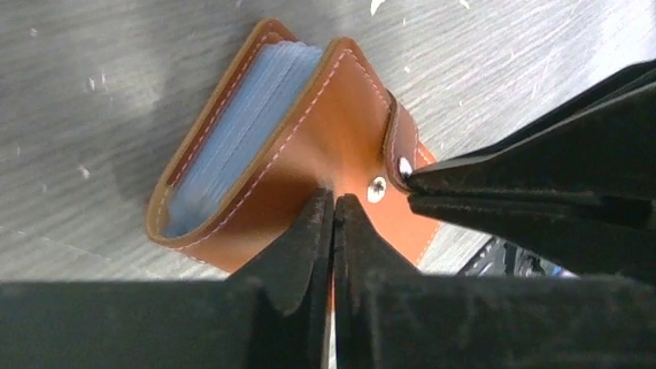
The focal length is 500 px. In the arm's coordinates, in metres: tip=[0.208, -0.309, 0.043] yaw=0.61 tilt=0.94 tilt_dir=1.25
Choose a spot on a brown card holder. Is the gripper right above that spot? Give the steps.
Brown card holder: pixel (344, 143)
Where the gripper would land: (264, 172)
Error right in the picture ≈ 0.005 m
Error up in the picture ≈ 0.017 m
Picture right, in the arm's axes = (cos(yaw), sin(yaw)) = (cos(0.61), sin(0.61)) = (0.820, 0.573)
Picture up, in the arm's axes = (-sin(yaw), cos(yaw)) = (-0.573, 0.820)
Move = error right × picture right + error up × picture up = 0.005 × (0.820, 0.573) + 0.017 × (-0.573, 0.820) = (-0.006, 0.017) m
Target = tip + move = (0.208, -0.309) + (-0.006, 0.017) = (0.202, -0.292) m
Length of the move = √((-0.006)² + 0.017²) = 0.018 m
Lined up (within 0.02 m)? 0.018 < 0.02, so yes
